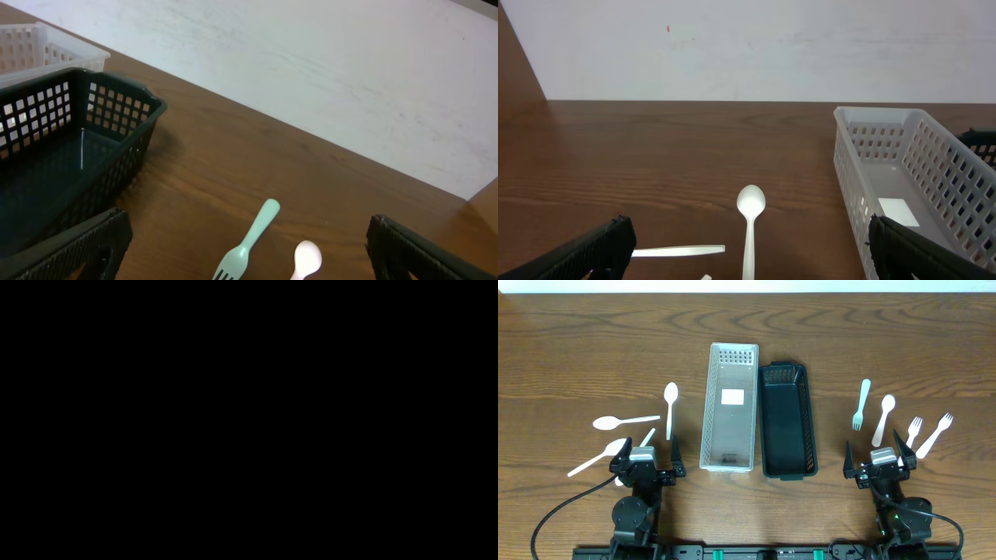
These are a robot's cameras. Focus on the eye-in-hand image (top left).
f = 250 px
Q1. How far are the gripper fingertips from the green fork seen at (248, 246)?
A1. 0.218m

